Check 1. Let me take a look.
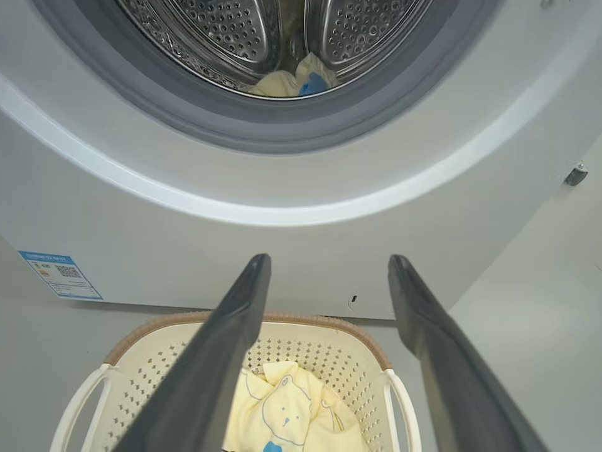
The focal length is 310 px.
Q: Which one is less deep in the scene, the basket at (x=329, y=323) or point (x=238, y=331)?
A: Point (x=238, y=331)
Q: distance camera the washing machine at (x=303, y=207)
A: About 330 millimeters
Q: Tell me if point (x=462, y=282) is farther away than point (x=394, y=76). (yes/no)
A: Yes
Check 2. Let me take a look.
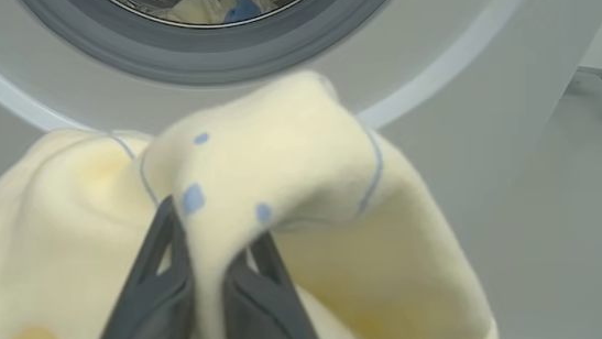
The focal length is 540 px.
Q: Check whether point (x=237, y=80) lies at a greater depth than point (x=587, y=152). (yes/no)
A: No
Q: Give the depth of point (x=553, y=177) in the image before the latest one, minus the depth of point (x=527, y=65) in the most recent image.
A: -157 millimeters
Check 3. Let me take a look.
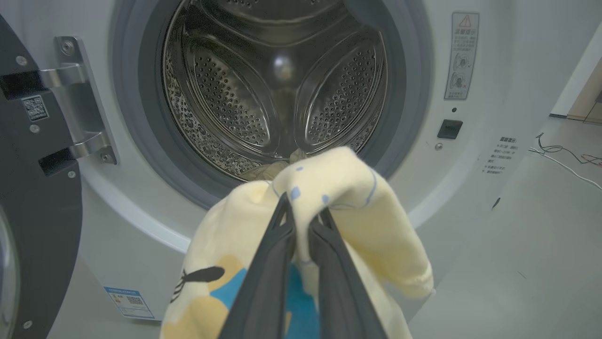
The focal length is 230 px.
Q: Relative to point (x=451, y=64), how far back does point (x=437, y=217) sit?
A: About 86 millimeters
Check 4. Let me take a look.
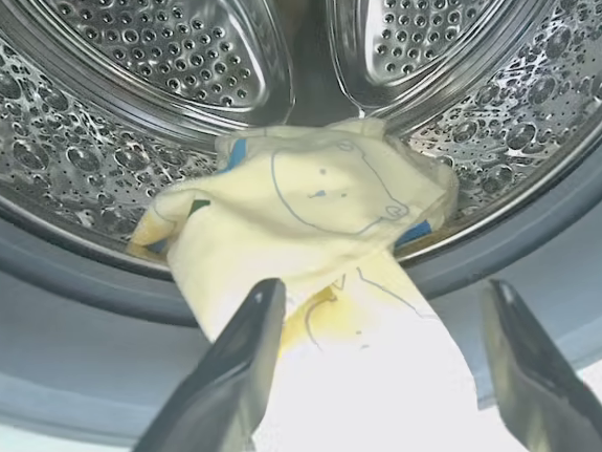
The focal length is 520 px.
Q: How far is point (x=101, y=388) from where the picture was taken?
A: About 203 millimeters
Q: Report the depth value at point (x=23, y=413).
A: About 184 millimeters
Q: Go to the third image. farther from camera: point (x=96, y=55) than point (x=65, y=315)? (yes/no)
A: No
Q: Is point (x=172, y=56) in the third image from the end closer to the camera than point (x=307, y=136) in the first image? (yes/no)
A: No
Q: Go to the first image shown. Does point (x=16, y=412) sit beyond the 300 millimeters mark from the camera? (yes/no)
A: Yes
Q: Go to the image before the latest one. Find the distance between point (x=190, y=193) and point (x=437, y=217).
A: About 329 millimeters
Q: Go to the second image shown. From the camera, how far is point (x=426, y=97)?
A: About 436 millimeters
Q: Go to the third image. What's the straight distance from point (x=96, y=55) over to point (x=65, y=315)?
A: About 581 millimeters
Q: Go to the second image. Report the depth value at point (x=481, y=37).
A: About 408 millimeters
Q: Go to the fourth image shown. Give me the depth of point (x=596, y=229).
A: About 198 millimeters
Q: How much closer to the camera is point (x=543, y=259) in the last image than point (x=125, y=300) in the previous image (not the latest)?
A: 198 millimeters
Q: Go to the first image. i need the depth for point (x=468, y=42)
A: About 203 millimeters
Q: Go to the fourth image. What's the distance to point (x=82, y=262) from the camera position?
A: About 239 millimeters
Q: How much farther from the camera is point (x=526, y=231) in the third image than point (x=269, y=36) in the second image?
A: 398 millimeters
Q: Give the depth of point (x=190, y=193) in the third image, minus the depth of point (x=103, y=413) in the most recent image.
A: 98 millimeters
